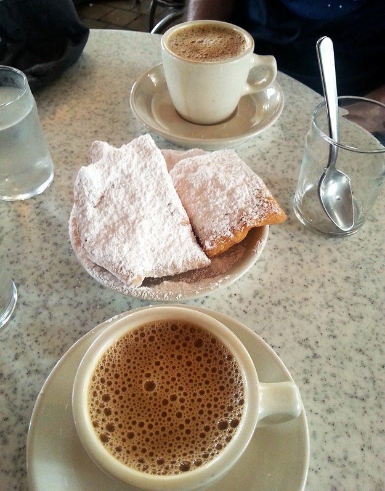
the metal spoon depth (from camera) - 48.1 centimeters.
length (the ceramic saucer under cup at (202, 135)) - 13.1 centimeters.
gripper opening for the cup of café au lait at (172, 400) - 10.0 centimeters.
